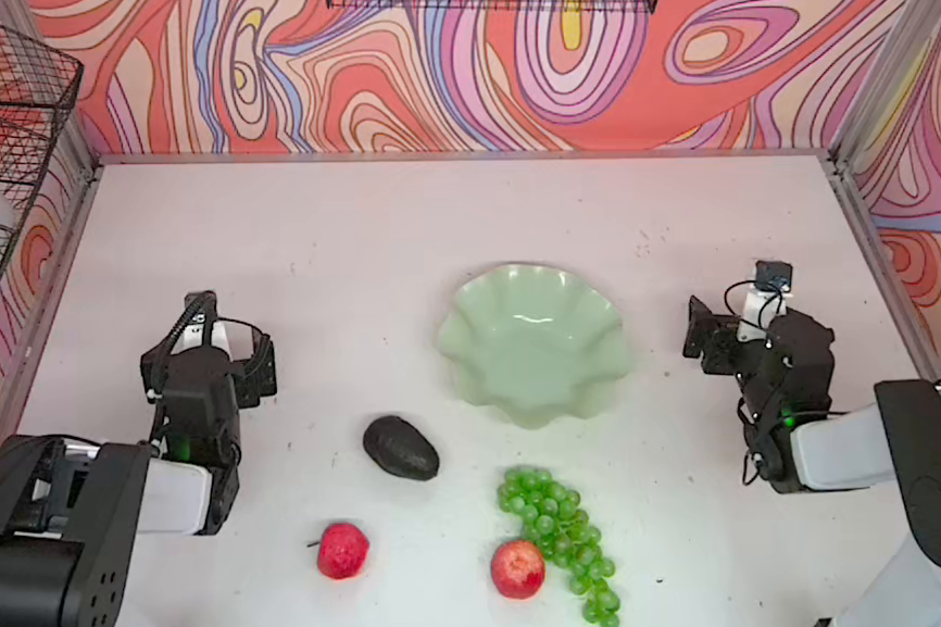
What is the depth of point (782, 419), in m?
0.774
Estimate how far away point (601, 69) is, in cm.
116.8
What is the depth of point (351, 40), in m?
1.123
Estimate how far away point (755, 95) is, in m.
1.217
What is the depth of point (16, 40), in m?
0.838
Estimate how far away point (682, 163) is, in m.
1.257
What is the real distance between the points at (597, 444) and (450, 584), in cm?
23.9
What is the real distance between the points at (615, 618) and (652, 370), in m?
0.305
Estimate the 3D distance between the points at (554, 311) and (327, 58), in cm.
48.3
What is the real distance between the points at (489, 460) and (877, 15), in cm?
80.8
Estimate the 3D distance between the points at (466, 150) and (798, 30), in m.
0.508
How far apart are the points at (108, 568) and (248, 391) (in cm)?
40.2
